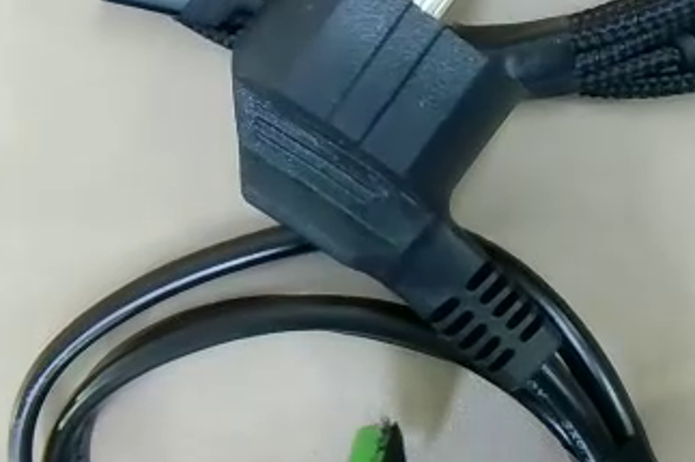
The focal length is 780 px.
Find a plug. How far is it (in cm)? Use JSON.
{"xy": [366, 104], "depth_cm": 9.5}
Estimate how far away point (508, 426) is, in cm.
16.0
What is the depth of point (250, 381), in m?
0.169
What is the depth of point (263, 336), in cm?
16.4
